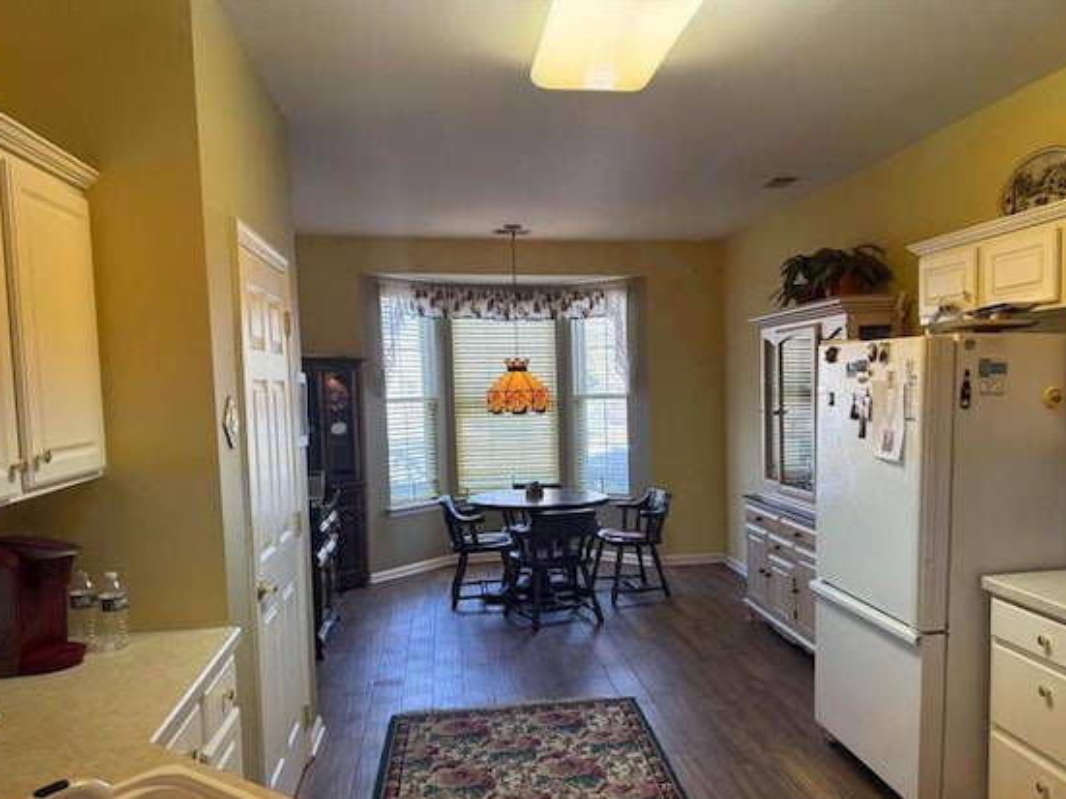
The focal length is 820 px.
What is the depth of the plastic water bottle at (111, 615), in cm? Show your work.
Endpoints: (113, 570), (113, 650)
Physical size ≈ 21.2 cm
Size in the image = 650 − 570 = 80 px
Distance from the camera = focal length × physical size ÷ size in the image = 820 × 21.2 ÷ 80 = 217.3 cm
